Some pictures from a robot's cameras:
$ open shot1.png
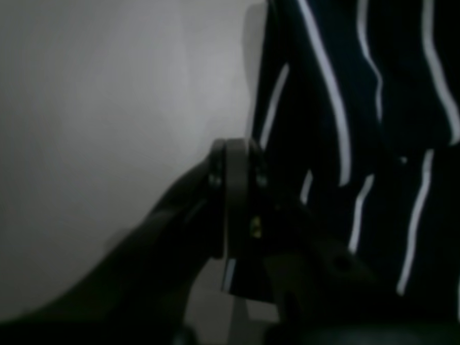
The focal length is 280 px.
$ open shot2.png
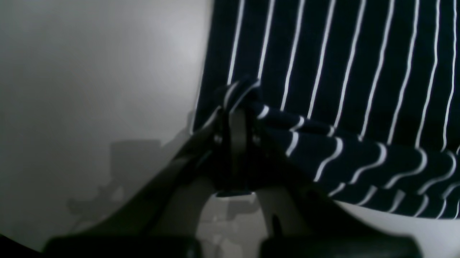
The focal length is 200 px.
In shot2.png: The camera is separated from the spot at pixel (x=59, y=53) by 17.1 cm.
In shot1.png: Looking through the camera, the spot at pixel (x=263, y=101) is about 13.9 cm away.
